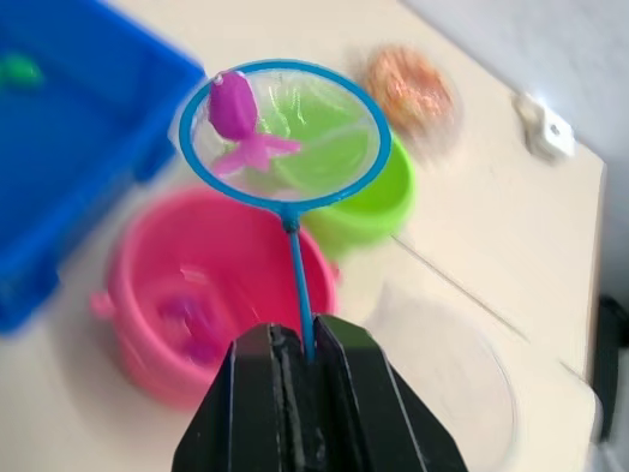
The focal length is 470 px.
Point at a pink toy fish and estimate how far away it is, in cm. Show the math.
Pixel: (233, 113)
Edge pixels: (209, 99), (267, 169)
Apparent size = √((267 - 209)² + (169 - 99)²) = 91 px
Actual size ≈ 3.5 cm
Distance from the camera = focal length · actual size / apparent size = 470 · 3.5 / 91 = 18.1 cm
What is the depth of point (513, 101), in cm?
60.2
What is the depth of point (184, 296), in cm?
29.4
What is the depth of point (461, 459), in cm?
6.1
